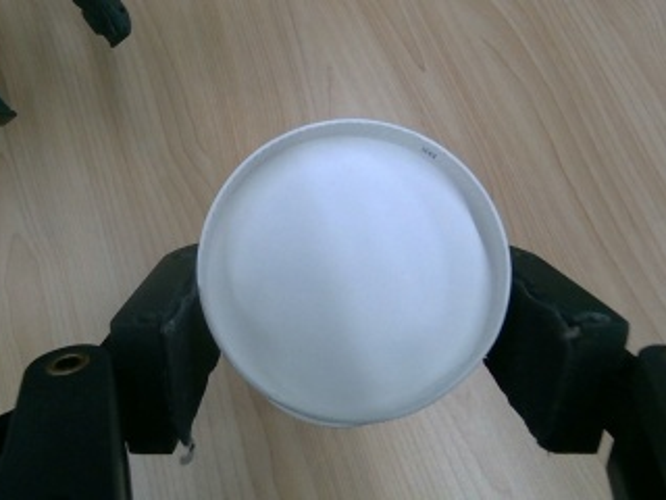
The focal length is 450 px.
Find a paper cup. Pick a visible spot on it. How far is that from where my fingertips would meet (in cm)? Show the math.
Where the fingertips would meet: at (344, 284), depth: about 11.2 cm
Paper cup: at (354, 257), depth: about 8.1 cm
Ahead = object depth - fingertip depth = 8.1 - 11.2 = -3.1 cm
Right of the fingertips: about -0.1 cm
Down from the fingertips: about -0.7 cm
Total distance = sqrt(ahead^2 + right^2 + down^2) = sqrt((-3.1)^2 + (-0.1)^2 + (-0.7)^2) = 3.2 cm
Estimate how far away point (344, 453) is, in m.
0.242
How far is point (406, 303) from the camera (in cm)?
7.9
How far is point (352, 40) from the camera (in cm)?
30.6
